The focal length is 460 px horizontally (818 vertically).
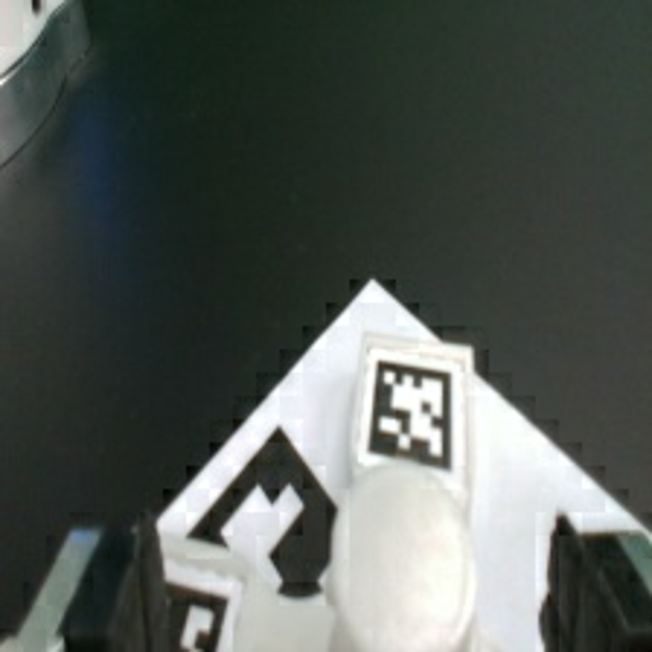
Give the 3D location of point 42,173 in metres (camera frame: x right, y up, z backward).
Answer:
(-0.141, 0.041, -0.225)

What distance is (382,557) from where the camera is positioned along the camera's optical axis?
2.60 inches

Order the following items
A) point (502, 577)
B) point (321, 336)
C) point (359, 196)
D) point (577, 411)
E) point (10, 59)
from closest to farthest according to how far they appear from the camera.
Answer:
1. point (502, 577)
2. point (577, 411)
3. point (321, 336)
4. point (359, 196)
5. point (10, 59)

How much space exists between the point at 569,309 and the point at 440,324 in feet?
0.137

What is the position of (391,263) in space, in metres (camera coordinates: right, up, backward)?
(0.023, 0.012, -0.171)

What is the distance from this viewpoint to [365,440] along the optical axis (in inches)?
4.50

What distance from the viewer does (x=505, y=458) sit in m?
0.125

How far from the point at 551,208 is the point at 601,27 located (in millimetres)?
129

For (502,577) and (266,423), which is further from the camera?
(266,423)

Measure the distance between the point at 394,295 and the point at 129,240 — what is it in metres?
0.110

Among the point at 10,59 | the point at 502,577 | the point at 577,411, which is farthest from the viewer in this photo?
the point at 10,59

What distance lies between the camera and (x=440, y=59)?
0.258 meters

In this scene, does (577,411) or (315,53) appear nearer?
(577,411)

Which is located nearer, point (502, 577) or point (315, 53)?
point (502, 577)

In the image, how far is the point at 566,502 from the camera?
11.7cm

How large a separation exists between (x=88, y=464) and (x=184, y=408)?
2.8 cm

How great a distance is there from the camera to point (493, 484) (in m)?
0.121

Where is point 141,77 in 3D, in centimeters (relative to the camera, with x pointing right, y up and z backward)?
(-11.4, 8.2, -27.7)

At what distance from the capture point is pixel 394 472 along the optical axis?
72 mm

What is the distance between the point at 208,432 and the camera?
5.39 inches

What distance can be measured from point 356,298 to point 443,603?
0.336ft

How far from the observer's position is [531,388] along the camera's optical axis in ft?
0.449

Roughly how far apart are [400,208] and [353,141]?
42 millimetres
